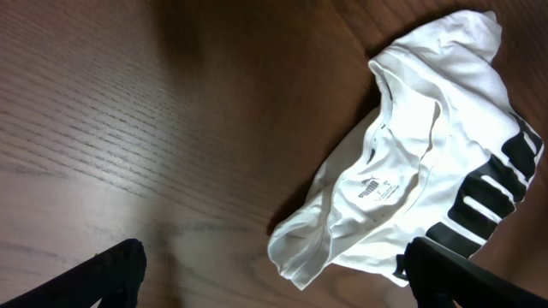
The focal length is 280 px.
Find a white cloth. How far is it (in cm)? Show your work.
Pixel: (425, 175)
Edges: (366, 271), (500, 33)
Span in pixels = sqrt((500 - 366)^2 + (271 - 33)^2) = 273 px
Actual span ≈ 26.5 cm
Distance from the camera = focal length * actual span / span in pixels = 280 * 26.5 / 273 = 27.2 cm
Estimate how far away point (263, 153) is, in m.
0.235
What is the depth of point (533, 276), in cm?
48.7
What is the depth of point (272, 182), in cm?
24.9
